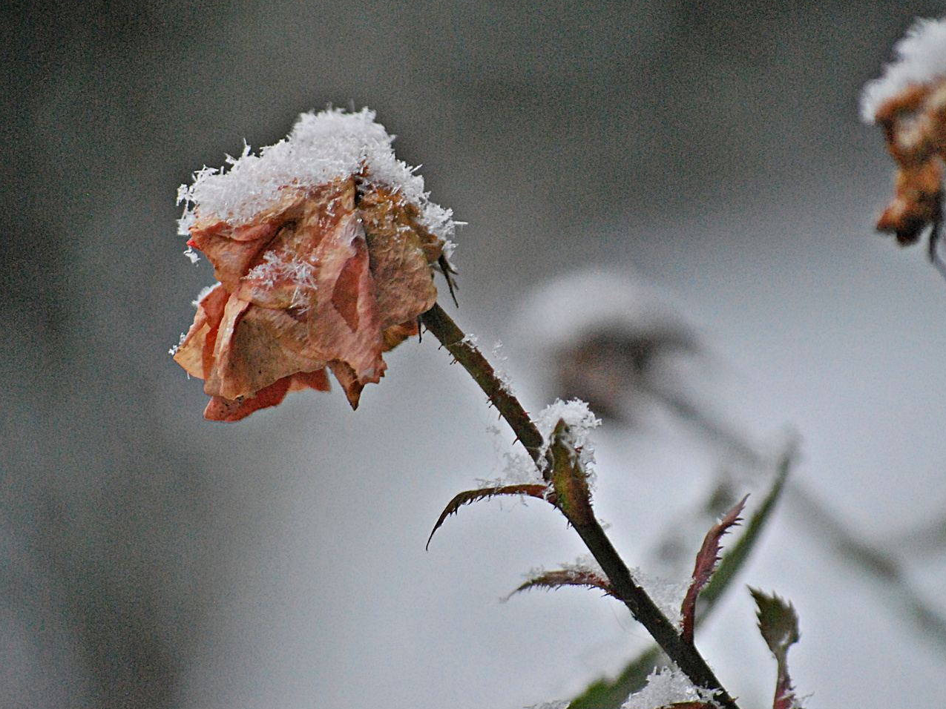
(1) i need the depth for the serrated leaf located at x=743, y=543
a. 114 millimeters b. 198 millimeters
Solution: b
